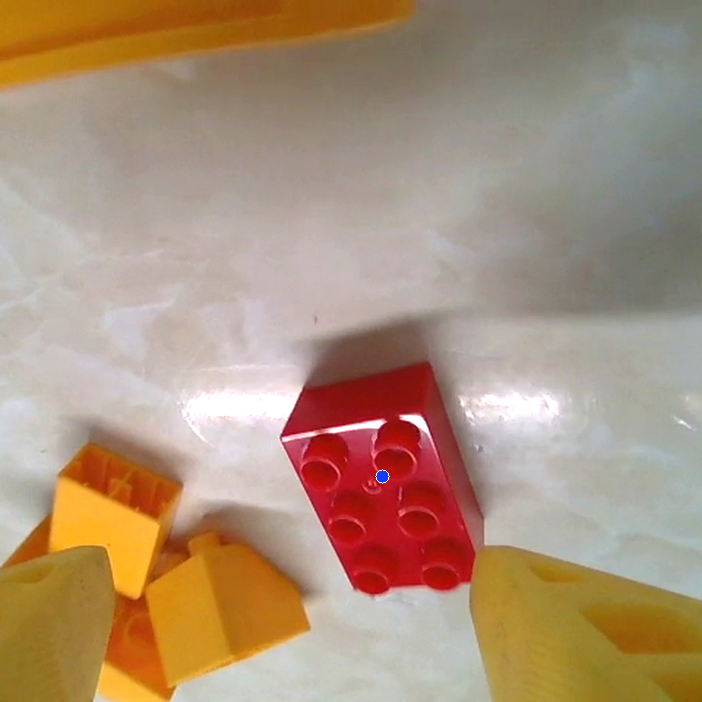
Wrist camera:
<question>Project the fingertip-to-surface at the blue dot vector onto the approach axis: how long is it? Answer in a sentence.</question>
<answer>The axial distance from the jaws to the surface at the blue dot is 26 millimeters.</answer>
